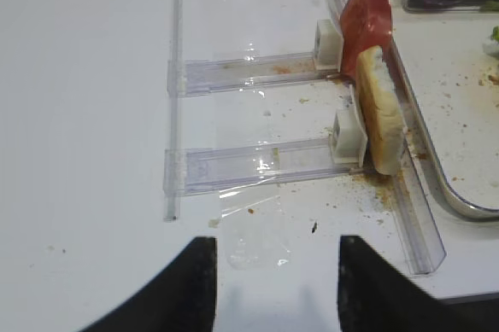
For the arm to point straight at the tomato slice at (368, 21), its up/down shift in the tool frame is 5.7cm up.
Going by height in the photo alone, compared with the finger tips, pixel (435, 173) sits higher.
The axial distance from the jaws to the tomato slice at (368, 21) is 24.7cm.
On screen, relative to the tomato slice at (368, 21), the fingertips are lower.
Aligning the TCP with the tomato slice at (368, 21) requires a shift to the right.
